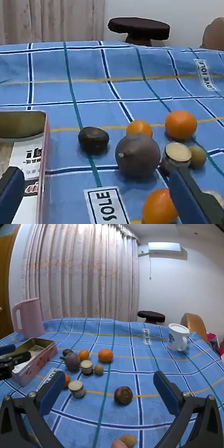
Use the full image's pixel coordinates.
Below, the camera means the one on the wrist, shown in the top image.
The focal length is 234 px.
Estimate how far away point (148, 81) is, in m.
0.478
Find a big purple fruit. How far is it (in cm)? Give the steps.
Position in the image: (137, 155)
Opposite edges: (115, 157), (160, 157)
Span in the image = 160 − 115 = 45 px
True span ≈ 4.9 cm
Depth = focal length × true span ÷ span in the image = 234 × 4.9 ÷ 45 = 25.5 cm
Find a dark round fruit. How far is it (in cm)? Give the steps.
Position in the image: (93, 139)
Opposite edges: (78, 141), (109, 141)
Span in the image = 109 − 78 = 31 px
True span ≈ 3.8 cm
Depth = focal length × true span ÷ span in the image = 234 × 3.8 ÷ 31 = 28.7 cm
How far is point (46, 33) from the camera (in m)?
1.706
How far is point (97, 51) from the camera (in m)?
0.489
